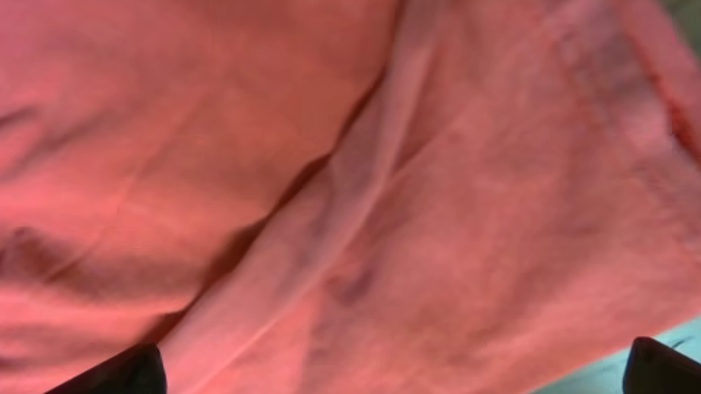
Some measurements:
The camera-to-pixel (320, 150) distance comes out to 0.174 m.
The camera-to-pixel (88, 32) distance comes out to 0.173 m.
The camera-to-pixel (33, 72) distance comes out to 0.184 m.
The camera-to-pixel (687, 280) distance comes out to 0.149 m.
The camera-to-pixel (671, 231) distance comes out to 0.143 m.
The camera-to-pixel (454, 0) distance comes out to 0.140 m.
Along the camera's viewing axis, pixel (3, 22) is 0.178 m out.
